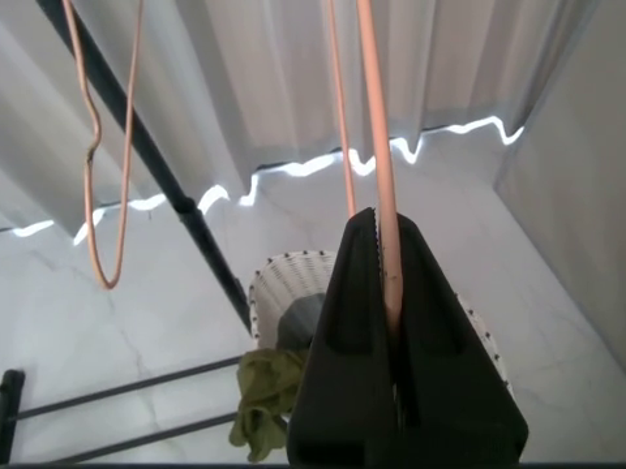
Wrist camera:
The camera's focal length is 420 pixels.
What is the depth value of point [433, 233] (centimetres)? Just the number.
129.1
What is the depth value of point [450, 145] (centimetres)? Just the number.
147.3
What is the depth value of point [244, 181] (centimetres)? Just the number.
137.4
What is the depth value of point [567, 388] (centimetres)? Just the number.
100.5
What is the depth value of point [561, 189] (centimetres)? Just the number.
108.0
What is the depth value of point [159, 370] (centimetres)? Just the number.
116.9
